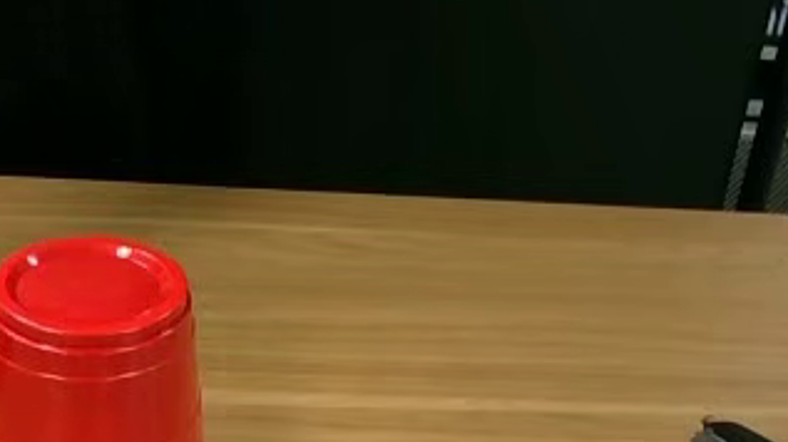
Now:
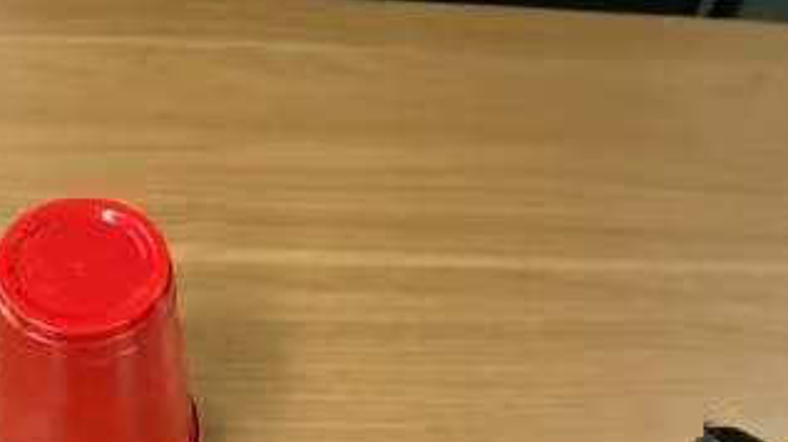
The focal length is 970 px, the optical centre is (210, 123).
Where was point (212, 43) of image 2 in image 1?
[218, 225]
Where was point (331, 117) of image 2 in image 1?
[347, 283]
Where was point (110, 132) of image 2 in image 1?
hidden
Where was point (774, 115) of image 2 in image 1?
out of view
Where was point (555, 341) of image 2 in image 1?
out of view
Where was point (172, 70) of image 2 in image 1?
[178, 245]
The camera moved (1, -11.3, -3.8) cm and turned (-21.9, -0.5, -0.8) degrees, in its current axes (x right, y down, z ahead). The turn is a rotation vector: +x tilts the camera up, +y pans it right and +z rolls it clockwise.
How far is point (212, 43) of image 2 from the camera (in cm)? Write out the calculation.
In image 1: (218, 225)
Lens distortion: small
With the camera's turn undone = (218, 225) rotated by (21.9, 0.5, 0.8) degrees = (228, -153)
Disparity in y = -153 − 43 = -196 px
Pixels from centre = -153 − 123 = -276 px
Depth = (focal length × move down − pixels from centre × move ahead) ÷ disparity = (970 × (-11.3) − (-276) × (-3.8)) ÷ (-196) = (-10961 − 1048.8) ÷ (-196) = -12009.8 ÷ (-196) = 61.3 cm
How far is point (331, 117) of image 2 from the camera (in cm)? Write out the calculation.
In image 1: (347, 283)
Lens distortion: small
With the camera's turn undone = (347, 283) rotated by (21.9, 0.5, 0.8) degrees = (358, -91)
Disparity in y = -91 − 117 = -208 px
Pixels from centre = -91 − 123 = -214 px
Depth = (focal length × move down − pixels from centre × move ahead) ÷ disparity = (970 × (-11.3) − (-214) × (-3.8)) ÷ (-208) = (-10961 − 813.2) ÷ (-208) = -11774.2 ÷ (-208) = 56.6 cm
